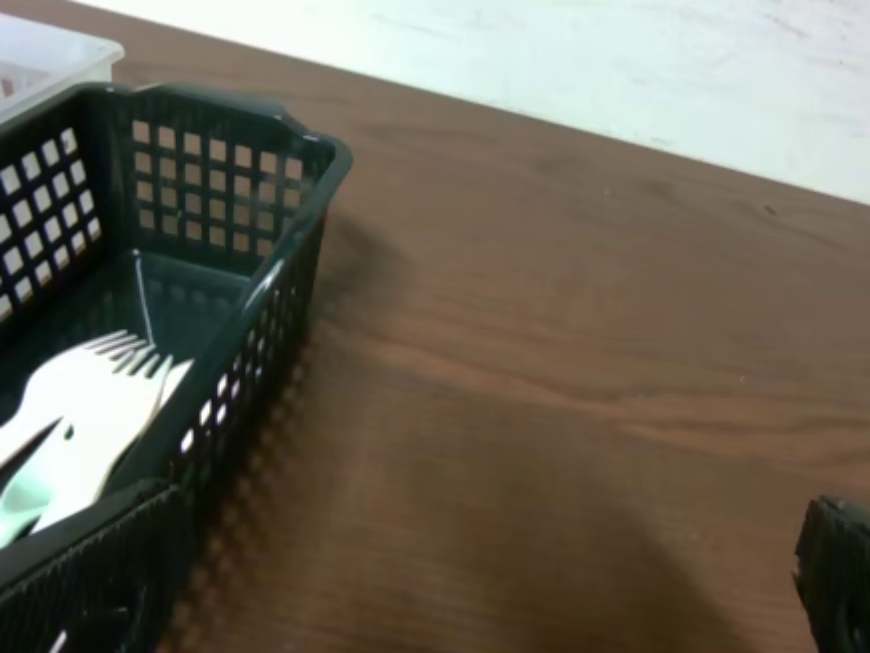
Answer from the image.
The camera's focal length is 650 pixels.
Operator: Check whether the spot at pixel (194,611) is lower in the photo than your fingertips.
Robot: Yes.
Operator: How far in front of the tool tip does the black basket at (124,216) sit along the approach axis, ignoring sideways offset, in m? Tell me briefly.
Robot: Around 0.230 metres to go.
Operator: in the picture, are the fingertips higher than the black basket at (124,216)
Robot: No.
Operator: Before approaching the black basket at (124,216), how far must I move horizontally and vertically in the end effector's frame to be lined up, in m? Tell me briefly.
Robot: Shift 0.179 metres left and 0.021 metres down.
